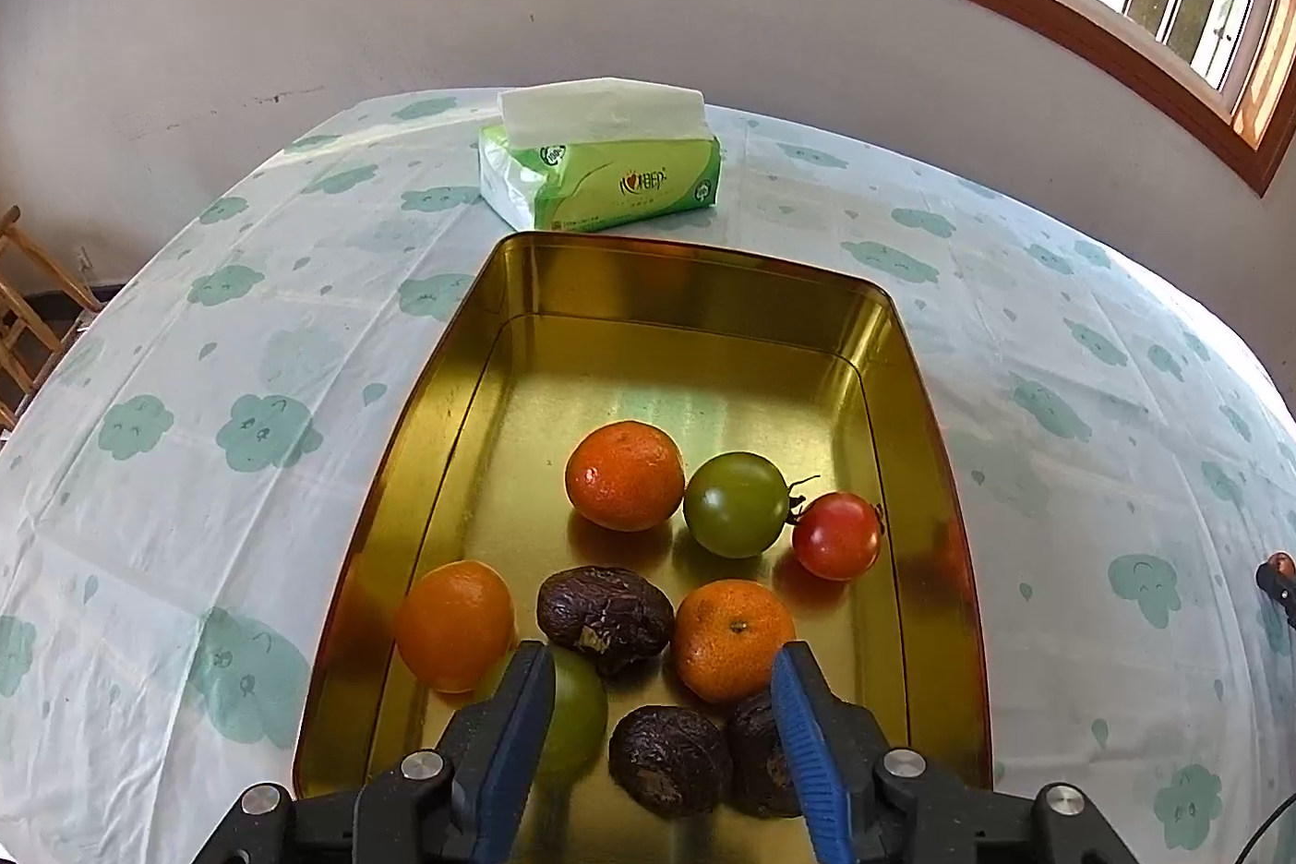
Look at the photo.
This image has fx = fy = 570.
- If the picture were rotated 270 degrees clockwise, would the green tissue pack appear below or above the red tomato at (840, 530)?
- Below.
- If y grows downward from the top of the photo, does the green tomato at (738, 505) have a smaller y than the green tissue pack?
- No.
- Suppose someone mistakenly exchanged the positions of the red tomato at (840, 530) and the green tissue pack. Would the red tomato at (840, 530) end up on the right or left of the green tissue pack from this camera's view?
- Left.
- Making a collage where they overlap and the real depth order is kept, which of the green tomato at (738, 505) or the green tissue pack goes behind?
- The green tissue pack.
